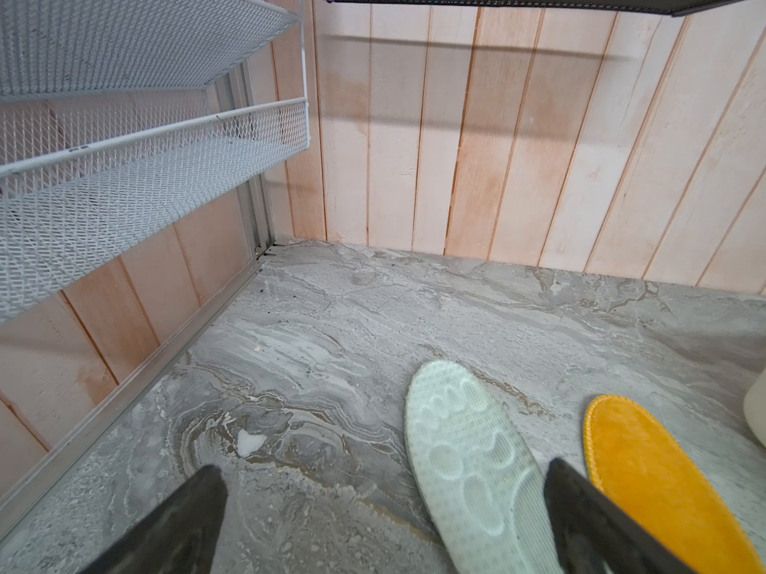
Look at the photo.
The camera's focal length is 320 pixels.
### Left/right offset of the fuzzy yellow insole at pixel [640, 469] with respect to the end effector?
right by 6.7 in

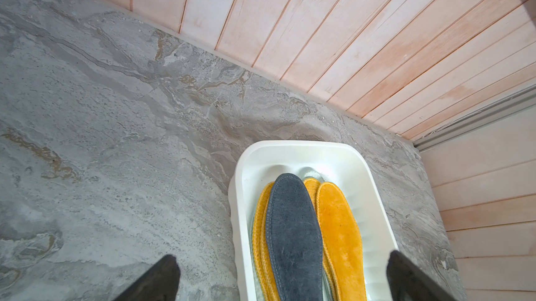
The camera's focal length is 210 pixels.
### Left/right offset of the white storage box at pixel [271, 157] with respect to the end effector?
left by 0.7 in

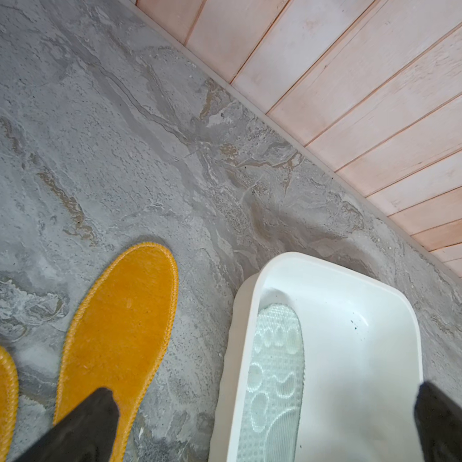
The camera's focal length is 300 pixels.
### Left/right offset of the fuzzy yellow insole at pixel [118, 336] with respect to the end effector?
left by 4.9 in

